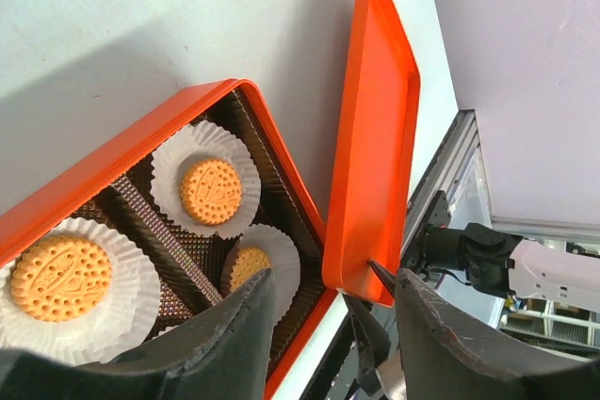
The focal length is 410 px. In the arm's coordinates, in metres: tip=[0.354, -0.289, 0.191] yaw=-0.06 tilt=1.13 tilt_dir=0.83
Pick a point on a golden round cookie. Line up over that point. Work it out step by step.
Golden round cookie: at (62, 270)
Where the gripper would land: (126, 242)
Offset right in the picture ≈ -0.033 m
Offset up in the picture ≈ -0.012 m
Picture right, in the arm's axes = (cos(yaw), sin(yaw)) = (cos(-0.06), sin(-0.06)) = (0.998, -0.060)
Picture up, in the arm's axes = (-sin(yaw), cos(yaw)) = (0.060, 0.998)
Move = offset right × picture right + offset up × picture up = -0.033 × (0.998, -0.060) + (-0.012) × (0.060, 0.998) = (-0.034, -0.010) m
Goal = tip + move = (0.354, -0.289) + (-0.034, -0.010) = (0.320, -0.299) m
Length of the move = √((-0.034)² + (-0.010)²) = 0.035 m
Lined up to begin with (within 0.02 m)? 0.035 ≥ 0.02, so no
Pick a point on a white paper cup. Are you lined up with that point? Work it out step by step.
White paper cup: at (202, 141)
Where the gripper would land: (126, 242)
Offset right in the picture ≈ 0.059 m
Offset up in the picture ≈ 0.066 m
Picture right, in the arm's axes = (cos(yaw), sin(yaw)) = (cos(-0.06), sin(-0.06)) = (0.998, -0.060)
Picture up, in the arm's axes = (-sin(yaw), cos(yaw)) = (0.060, 0.998)
Move = offset right × picture right + offset up × picture up = 0.059 × (0.998, -0.060) + 0.066 × (0.060, 0.998) = (0.063, 0.062) m
Goal = tip + move = (0.354, -0.289) + (0.063, 0.062) = (0.417, -0.227) m
Length of the move = √(0.063² + 0.062²) = 0.088 m
Lined up (within 0.02 m)? 0.088 ≥ 0.02, so no
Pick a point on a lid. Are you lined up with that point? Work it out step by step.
Lid: at (364, 225)
Where the gripper would land: (126, 242)
Offset right in the picture ≈ 0.235 m
Offset up in the picture ≈ -0.007 m (as if seen from straight overhead; perspective puts the point's pixel above the landing spot)
Picture right, in the arm's axes = (cos(yaw), sin(yaw)) = (cos(-0.06), sin(-0.06)) = (0.998, -0.060)
Picture up, in the arm's axes = (-sin(yaw), cos(yaw)) = (0.060, 0.998)
Move = offset right × picture right + offset up × picture up = 0.235 × (0.998, -0.060) + (-0.007) × (0.060, 0.998) = (0.234, -0.021) m
Goal = tip + move = (0.354, -0.289) + (0.234, -0.021) = (0.588, -0.310) m
Length of the move = √(0.234² + (-0.021)²) = 0.235 m
Lined up (within 0.02 m)? 0.235 ≥ 0.02, so no
